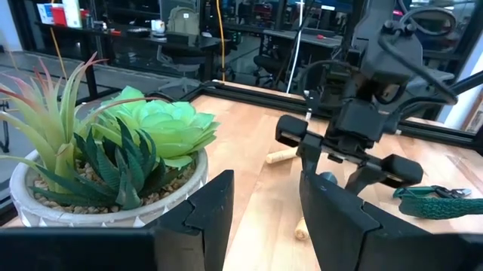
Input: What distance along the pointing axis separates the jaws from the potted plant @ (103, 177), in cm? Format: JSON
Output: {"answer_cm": 2.9}
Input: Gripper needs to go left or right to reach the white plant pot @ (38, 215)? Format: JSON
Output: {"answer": "left"}
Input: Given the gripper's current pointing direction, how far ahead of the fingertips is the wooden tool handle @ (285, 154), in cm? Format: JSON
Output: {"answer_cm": 30.9}
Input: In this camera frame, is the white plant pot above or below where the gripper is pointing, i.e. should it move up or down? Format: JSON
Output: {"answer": "down"}
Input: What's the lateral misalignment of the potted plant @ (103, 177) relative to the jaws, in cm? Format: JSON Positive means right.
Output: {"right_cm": -9.3}
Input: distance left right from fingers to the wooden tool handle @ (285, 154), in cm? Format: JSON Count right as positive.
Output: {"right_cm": 6.5}
